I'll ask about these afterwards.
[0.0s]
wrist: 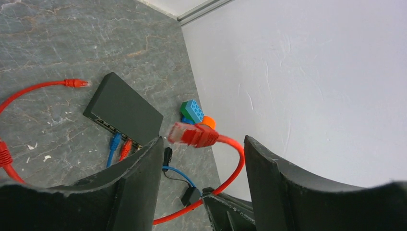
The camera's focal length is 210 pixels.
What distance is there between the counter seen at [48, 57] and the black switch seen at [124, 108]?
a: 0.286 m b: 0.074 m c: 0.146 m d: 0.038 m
c: 0.146 m
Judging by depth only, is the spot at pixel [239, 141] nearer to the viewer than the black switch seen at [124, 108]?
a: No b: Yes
a: No
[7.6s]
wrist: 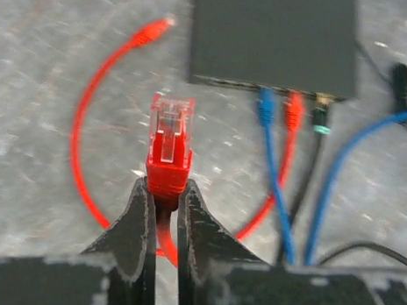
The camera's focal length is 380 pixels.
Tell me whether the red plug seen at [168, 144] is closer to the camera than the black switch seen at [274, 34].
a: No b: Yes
b: Yes
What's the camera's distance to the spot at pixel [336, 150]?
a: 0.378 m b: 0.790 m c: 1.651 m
a: 0.378 m
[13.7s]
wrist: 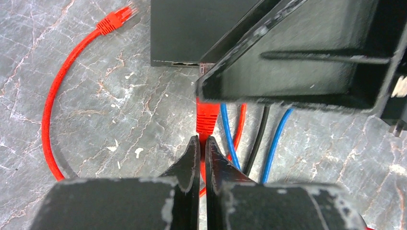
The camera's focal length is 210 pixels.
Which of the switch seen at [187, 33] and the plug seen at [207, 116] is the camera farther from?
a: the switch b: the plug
a: the switch
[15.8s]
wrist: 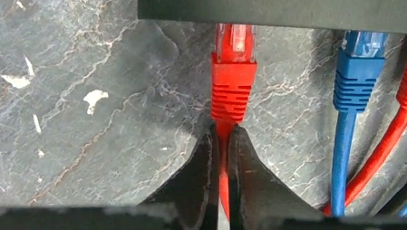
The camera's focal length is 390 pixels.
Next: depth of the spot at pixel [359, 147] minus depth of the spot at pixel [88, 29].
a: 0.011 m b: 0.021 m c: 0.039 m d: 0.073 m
c: 0.039 m
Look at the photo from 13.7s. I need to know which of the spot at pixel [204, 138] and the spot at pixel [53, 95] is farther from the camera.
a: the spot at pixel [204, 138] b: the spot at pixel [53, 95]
b: the spot at pixel [53, 95]
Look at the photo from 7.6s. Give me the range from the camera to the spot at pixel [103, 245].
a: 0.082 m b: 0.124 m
a: 0.082 m
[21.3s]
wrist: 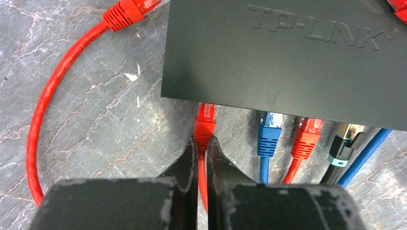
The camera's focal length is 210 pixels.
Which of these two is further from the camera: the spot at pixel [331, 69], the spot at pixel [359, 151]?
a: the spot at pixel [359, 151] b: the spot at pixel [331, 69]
a: the spot at pixel [359, 151]
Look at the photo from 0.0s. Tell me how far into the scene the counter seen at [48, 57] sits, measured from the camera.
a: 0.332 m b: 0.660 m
a: 0.332 m
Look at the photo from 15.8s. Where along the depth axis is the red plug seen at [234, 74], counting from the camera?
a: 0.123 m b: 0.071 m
a: 0.123 m
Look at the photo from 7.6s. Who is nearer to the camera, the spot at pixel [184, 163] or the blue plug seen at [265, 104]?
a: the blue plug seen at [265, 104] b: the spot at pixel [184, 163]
b: the spot at pixel [184, 163]
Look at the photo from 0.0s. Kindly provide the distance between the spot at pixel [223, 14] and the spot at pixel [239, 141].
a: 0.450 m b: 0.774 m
a: 0.450 m
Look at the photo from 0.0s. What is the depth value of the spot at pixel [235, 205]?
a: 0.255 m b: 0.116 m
a: 0.255 m
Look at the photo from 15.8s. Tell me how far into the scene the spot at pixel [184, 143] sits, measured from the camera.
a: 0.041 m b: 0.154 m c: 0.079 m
b: 0.154 m
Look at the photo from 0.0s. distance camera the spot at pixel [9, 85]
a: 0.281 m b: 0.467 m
a: 0.281 m
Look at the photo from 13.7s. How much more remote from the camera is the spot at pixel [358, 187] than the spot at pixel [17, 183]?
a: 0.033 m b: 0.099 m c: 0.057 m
b: 0.099 m
